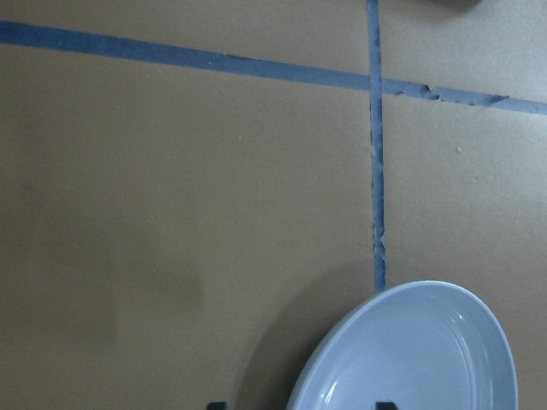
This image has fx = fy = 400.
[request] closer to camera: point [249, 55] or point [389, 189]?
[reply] point [249, 55]
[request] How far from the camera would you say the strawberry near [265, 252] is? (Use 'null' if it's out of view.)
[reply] null
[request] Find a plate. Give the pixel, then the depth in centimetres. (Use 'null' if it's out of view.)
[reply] [427, 358], 27.7 cm
